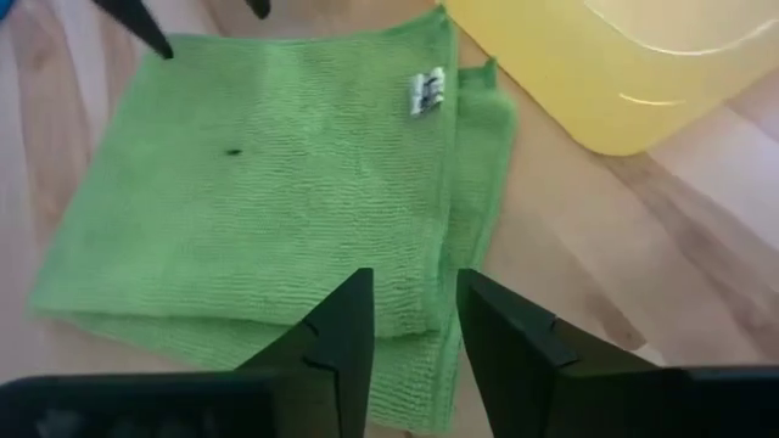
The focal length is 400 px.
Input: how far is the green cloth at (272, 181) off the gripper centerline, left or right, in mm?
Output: 65 mm left
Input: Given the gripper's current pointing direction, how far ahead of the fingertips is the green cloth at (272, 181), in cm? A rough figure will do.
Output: approximately 8 cm
